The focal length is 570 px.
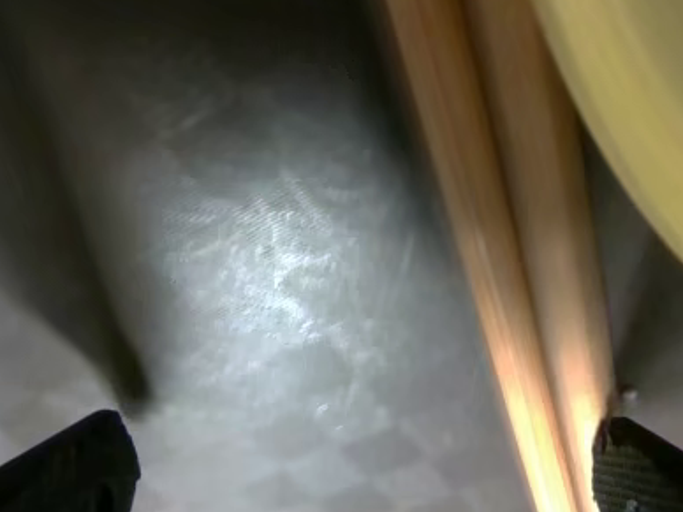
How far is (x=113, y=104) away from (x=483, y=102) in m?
0.045

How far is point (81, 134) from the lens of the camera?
2.82 inches

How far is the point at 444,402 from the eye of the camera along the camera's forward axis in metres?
0.099

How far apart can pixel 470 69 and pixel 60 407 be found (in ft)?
0.285

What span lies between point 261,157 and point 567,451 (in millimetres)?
79

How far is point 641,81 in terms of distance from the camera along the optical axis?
0.222 ft

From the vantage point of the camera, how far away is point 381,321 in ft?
0.290

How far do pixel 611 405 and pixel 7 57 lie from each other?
0.104m

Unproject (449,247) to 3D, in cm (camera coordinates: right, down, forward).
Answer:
(1.5, -0.1, 8.0)

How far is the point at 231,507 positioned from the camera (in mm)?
118

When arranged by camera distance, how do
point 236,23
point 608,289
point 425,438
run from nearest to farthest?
point 236,23 < point 608,289 < point 425,438

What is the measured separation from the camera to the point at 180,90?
6.8 centimetres

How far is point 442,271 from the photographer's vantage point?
3.26 inches

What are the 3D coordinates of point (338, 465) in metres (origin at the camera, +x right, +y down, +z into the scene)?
(0.000, 0.040, 0.110)

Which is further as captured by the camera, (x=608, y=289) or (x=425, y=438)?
(x=425, y=438)

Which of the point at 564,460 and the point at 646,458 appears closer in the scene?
the point at 646,458

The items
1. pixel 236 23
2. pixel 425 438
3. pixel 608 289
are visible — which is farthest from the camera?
pixel 425 438

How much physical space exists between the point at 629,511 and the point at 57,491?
0.268 feet

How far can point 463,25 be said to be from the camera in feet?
0.210

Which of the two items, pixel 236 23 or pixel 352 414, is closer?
pixel 236 23

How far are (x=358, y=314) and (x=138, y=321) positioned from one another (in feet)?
0.111

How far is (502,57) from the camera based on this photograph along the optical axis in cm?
6.6

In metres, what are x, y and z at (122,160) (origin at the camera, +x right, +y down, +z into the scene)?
(-0.028, -0.012, 0.073)
